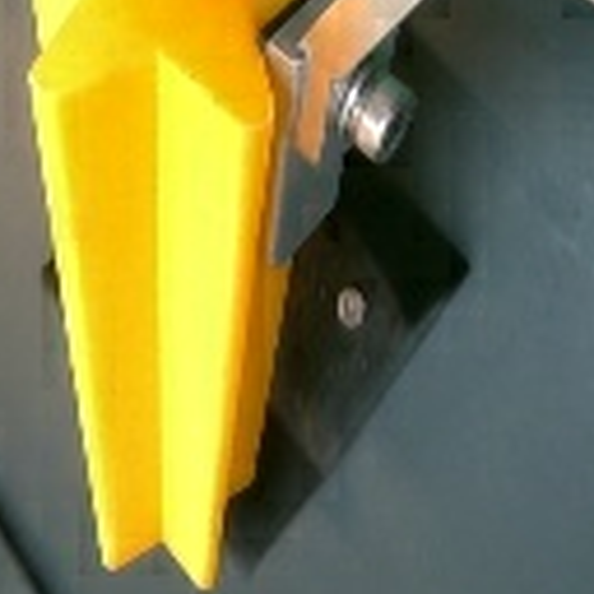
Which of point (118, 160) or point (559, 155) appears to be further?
point (559, 155)

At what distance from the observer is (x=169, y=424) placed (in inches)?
6.84

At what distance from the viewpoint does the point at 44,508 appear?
0.345 meters

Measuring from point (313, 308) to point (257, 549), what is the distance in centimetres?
6.7

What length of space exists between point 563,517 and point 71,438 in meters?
0.208

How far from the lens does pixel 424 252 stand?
230mm

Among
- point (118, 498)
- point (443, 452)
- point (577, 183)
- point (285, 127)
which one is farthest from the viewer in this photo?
point (443, 452)

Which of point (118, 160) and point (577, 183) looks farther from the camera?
point (577, 183)

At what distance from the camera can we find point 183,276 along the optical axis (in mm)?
140

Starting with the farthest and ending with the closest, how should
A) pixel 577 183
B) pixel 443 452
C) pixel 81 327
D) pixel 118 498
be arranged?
pixel 443 452
pixel 577 183
pixel 118 498
pixel 81 327

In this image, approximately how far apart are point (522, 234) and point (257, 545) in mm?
118

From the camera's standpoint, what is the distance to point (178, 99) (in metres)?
0.116

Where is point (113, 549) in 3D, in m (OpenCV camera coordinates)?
(-0.052, 0.054, 0.201)

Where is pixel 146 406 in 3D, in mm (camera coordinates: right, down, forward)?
(-35, 19, 167)

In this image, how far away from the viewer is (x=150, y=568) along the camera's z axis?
1.054ft

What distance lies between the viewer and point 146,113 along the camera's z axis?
119 mm

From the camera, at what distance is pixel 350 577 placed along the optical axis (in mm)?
283

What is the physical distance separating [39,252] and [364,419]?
0.163 metres

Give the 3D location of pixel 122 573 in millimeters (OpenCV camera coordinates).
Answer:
(-81, 96, 329)

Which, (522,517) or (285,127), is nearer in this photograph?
(285,127)

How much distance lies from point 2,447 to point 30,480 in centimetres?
2.1

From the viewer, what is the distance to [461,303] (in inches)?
9.99
